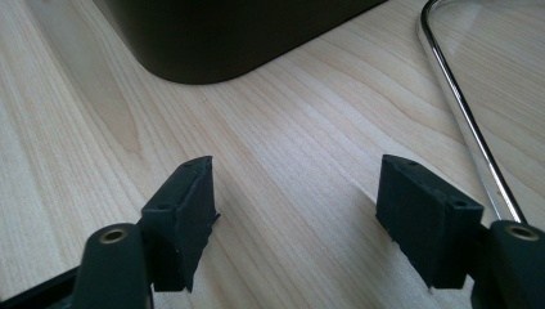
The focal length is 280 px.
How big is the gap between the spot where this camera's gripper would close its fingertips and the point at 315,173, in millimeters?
9

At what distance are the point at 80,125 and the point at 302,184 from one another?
104 mm

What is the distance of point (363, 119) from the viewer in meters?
0.128

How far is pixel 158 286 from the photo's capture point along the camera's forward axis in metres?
0.063

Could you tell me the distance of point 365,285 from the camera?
0.093 metres

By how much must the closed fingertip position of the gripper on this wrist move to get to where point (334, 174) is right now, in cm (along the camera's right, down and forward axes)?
(1.7, 0.2, 0.1)

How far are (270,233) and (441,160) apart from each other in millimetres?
78

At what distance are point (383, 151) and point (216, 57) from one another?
8.5cm

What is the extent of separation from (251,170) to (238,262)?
3.6cm

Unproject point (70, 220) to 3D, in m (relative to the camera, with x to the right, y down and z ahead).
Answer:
(-0.076, 0.025, 0.105)

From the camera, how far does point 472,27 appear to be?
160mm

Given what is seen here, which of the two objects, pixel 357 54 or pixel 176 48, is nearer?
pixel 176 48

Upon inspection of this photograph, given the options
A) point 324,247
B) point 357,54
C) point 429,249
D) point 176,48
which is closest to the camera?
point 429,249

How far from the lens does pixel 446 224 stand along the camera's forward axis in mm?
61

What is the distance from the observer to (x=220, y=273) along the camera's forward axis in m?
0.095

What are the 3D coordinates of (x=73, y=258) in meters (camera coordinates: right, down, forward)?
(-0.070, 0.037, 0.098)

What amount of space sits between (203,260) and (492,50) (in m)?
0.179

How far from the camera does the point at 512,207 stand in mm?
102

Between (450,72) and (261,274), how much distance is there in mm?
125

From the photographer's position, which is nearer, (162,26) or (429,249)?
(429,249)

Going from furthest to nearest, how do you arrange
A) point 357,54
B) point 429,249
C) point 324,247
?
point 357,54, point 324,247, point 429,249

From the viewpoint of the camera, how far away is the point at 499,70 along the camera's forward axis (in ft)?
0.468

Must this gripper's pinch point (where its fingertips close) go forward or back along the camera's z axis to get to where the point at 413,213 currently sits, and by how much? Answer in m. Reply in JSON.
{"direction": "back", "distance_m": 0.040}

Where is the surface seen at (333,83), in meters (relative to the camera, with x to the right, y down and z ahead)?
(0.031, -0.035, 0.139)

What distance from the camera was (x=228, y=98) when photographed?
135 mm

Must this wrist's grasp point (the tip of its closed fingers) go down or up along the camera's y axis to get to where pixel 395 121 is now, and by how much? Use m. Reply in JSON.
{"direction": "up", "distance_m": 0.021}

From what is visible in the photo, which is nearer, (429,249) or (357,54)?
(429,249)
